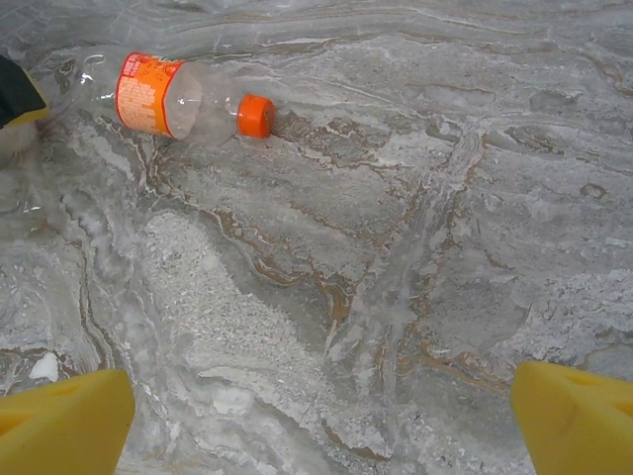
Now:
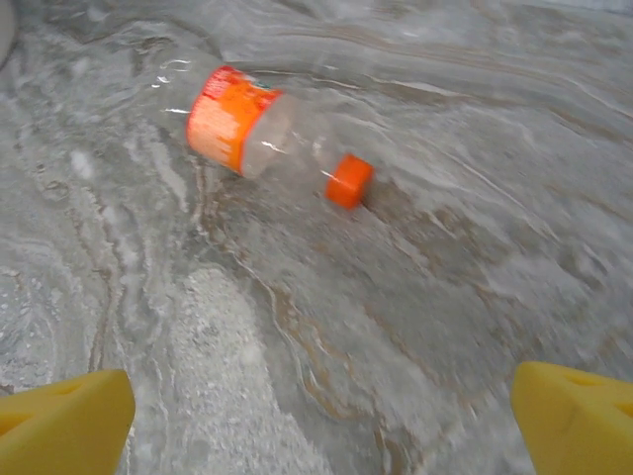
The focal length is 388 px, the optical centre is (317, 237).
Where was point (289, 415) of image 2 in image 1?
[249, 293]
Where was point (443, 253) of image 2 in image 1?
[341, 150]
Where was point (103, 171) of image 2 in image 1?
[55, 170]
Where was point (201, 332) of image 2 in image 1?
[166, 259]
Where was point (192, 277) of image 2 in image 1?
[150, 224]
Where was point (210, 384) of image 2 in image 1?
[182, 293]
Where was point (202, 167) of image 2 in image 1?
[139, 144]
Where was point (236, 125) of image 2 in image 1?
[154, 91]
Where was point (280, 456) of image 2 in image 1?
[249, 323]
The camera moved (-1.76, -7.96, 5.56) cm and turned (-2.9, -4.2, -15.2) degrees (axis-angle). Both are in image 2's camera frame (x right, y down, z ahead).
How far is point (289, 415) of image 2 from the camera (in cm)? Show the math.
Same point in image 1: (249, 293)
Lens distortion: small
With the camera's turn undone = (249, 293) rotated by (2.9, 4.2, 15.2) degrees = (268, 257)
Shift in y = 257 - 415 = -158 px
Pixels from centre = 257 - 237 = 20 px
Depth = (focal length × move down - pixels from centre × move ahead) / shift = (388 × (-7.96) - 20 × 5.56) / (-158) = (-3088.48 - 111.2) / (-158) = -3199.68 / (-158) = 20.3 cm
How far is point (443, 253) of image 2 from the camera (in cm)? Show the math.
Same point in image 1: (341, 150)
Lens distortion: small
With the camera's turn undone = (341, 150) rotated by (2.9, 4.2, 15.2) degrees = (395, 142)
Shift in y = 142 - 253 = -111 px
Pixels from centre = 142 - 237 = -95 px
Depth = (focal length × move down - pixels from centre × move ahead) / shift = (388 × (-7.96) - (-95) × 5.56) / (-111) = (-3088.48 - (-528.2)) / (-111) = -2560.28 / (-111) = 23.1 cm
